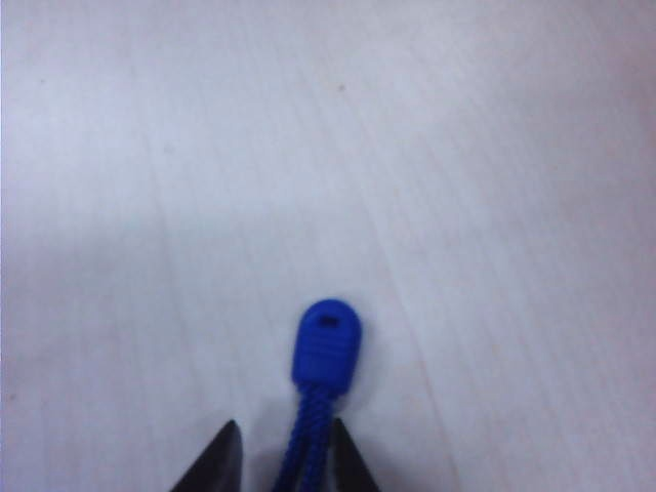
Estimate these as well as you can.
[INFO] forward reach from the fingertips to the blue toggle at (326, 343): 0.6 inches
[INFO] the blue toggle at (326, 343) offset from gripper (L/R): right: 0.3 inches
